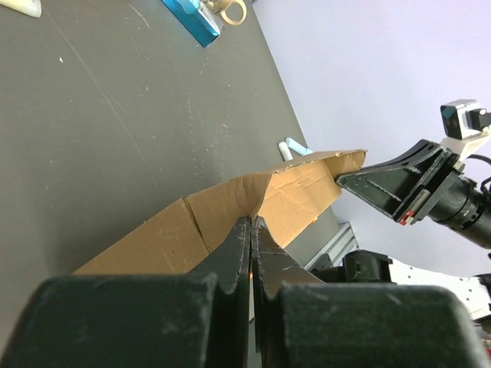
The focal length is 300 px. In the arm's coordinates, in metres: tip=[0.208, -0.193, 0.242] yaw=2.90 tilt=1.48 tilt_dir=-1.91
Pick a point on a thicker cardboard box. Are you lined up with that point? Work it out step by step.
Thicker cardboard box: pixel (181, 249)
Going straight down, the gripper lands at: (201, 241)
Offset right in the picture ~ -0.002 m
Offset up in the picture ~ -0.001 m
Picture right, in the arm's axes = (cos(yaw), sin(yaw)) = (cos(2.90), sin(2.90)) = (-0.971, 0.239)
Picture up, in the arm's axes = (-sin(yaw), cos(yaw)) = (-0.239, -0.971)
Move = offset right * picture right + offset up * picture up = -0.002 * (-0.971, 0.239) + (-0.001) * (-0.239, -0.971) = (0.002, 0.000) m
New position = tip + move = (0.208, -0.193) + (0.002, 0.000) = (0.210, -0.193) m
Distance to move = sqrt(0.002**2 + 0.000**2) = 0.002 m
Lined up (within 0.02 m)? 0.002 < 0.02, so yes
